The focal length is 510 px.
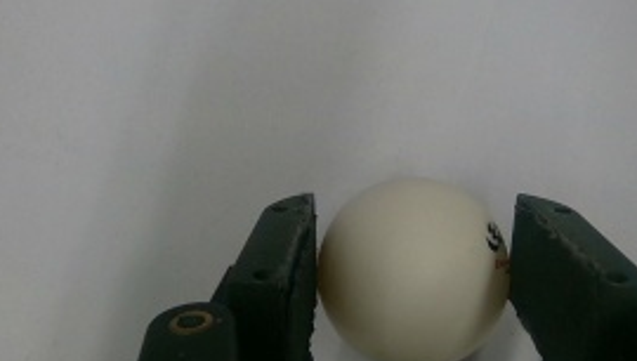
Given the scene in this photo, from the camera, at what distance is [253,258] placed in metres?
0.080

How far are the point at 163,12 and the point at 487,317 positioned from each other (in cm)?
14.0

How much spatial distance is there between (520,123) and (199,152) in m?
0.093

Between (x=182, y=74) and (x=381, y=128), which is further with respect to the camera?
(x=182, y=74)

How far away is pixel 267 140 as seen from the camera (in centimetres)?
15.3

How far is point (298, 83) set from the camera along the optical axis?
15.4 cm

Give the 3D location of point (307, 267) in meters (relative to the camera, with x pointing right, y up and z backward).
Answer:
(-0.002, -0.015, -0.091)

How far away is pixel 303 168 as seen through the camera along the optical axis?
148 millimetres

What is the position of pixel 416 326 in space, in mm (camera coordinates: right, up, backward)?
(16, -24, -81)

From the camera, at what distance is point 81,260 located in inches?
6.30

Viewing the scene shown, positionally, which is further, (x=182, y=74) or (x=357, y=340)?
(x=182, y=74)

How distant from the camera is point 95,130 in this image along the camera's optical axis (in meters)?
0.168

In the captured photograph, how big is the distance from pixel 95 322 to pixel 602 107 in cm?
15.5

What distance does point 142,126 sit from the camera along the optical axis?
0.540 feet

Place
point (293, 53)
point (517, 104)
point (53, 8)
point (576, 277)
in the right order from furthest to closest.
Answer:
point (53, 8) > point (293, 53) > point (517, 104) > point (576, 277)

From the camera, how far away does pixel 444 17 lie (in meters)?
0.146

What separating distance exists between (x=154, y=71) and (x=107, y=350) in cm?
8.5

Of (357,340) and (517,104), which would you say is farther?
(517,104)

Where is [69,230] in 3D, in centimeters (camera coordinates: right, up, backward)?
(-7.5, -1.5, -16.3)

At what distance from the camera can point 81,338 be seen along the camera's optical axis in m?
0.155

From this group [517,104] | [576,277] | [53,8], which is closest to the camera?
[576,277]

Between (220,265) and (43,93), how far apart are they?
3.35 inches

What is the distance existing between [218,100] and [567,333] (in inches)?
4.71
